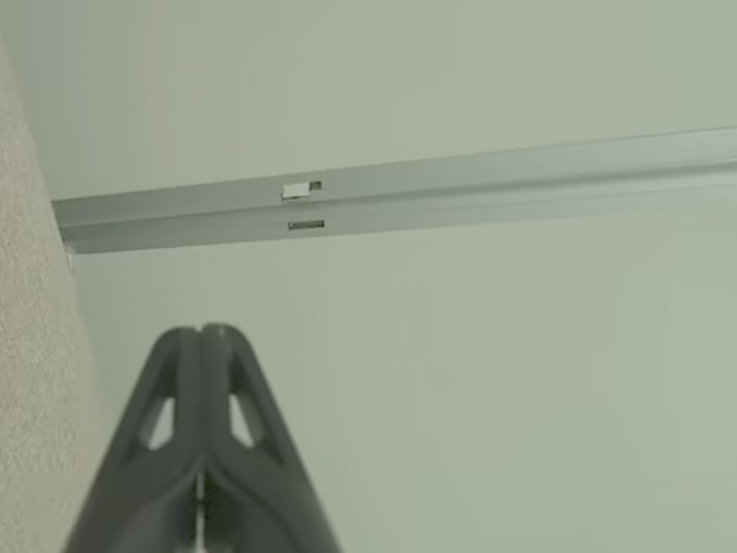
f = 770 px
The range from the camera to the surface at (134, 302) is 0.742 m.
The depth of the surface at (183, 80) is 0.635 m.
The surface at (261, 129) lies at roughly 0.664 m from the camera.
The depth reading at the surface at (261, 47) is 0.629 m.
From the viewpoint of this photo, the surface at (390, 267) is 0.747 m away.
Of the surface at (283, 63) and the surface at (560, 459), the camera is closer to the surface at (283, 63).
